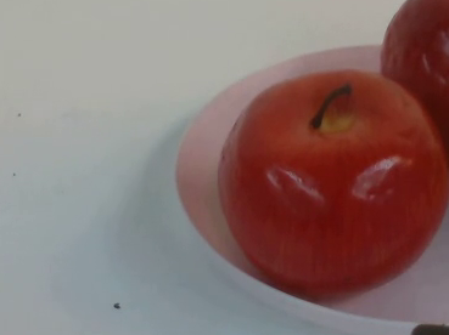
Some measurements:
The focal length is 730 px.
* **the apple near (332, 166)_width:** 8 centimeters
